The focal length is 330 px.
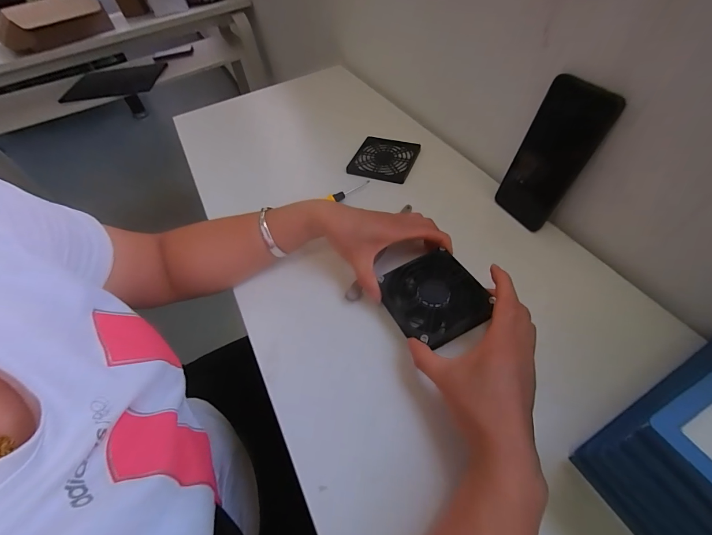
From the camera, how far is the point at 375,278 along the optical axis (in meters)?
0.36

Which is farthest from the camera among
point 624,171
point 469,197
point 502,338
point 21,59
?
point 21,59

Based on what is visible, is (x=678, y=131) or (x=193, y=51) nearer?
(x=678, y=131)

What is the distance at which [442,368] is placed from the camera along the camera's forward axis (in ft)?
0.91

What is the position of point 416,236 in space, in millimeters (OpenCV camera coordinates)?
(68, -35, 366)

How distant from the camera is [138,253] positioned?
0.37 m

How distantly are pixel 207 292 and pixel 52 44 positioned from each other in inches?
49.61

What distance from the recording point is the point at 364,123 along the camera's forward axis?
0.71 m

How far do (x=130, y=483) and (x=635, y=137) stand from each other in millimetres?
491

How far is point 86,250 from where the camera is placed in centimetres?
28.7

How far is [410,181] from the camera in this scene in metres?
0.52

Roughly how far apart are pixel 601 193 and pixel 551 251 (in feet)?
0.27

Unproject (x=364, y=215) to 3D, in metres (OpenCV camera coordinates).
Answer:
(0.010, -0.060, 0.379)

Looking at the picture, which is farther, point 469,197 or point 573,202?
point 469,197

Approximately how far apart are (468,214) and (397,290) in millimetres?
192

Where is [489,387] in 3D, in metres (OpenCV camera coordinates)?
(0.103, 0.093, 0.253)

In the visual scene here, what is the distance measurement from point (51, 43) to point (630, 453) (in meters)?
1.65

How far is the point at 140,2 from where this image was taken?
1.19m

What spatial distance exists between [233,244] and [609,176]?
0.43m

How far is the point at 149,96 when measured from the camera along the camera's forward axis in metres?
2.28

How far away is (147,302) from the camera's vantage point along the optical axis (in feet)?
1.25

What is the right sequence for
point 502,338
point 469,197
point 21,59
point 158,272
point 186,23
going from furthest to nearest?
1. point 186,23
2. point 21,59
3. point 469,197
4. point 158,272
5. point 502,338

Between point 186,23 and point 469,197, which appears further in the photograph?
point 186,23
